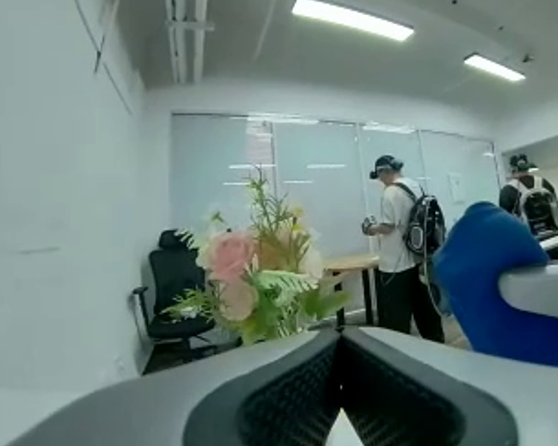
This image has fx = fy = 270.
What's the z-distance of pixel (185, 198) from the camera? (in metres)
2.69

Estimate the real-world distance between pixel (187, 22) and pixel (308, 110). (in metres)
1.67

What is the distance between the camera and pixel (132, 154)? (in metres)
2.21

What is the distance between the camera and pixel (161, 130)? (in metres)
2.61

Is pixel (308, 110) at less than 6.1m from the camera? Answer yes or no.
yes

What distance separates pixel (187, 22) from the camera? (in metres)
1.77

